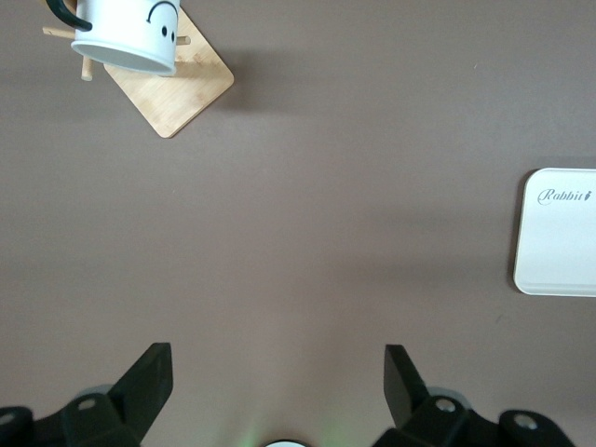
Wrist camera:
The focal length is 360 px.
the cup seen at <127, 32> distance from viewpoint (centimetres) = 32
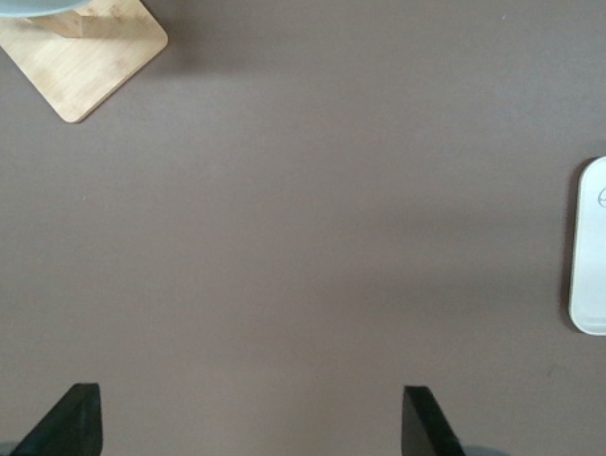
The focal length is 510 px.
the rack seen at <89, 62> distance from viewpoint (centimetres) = 59
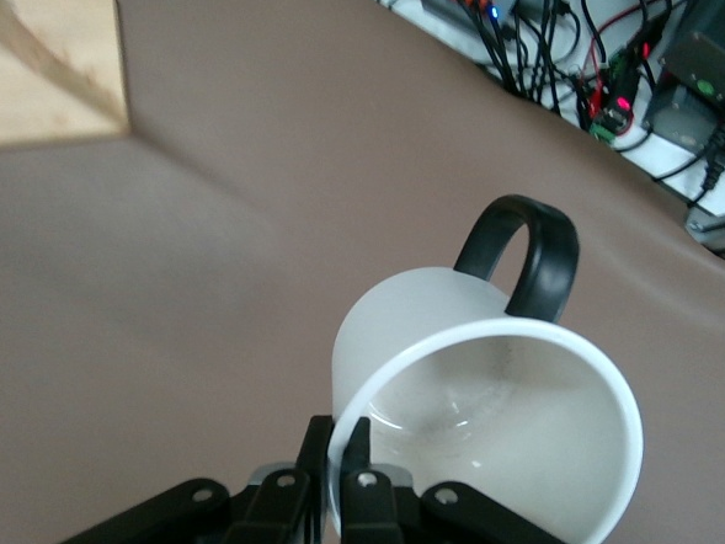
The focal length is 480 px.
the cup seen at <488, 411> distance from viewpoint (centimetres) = 20
